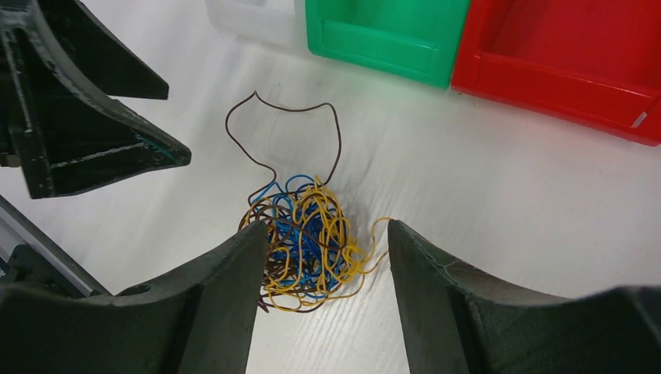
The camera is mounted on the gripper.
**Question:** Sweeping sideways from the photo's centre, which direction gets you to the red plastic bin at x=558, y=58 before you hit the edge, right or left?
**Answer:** right

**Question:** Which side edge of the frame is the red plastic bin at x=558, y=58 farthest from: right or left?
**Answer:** left

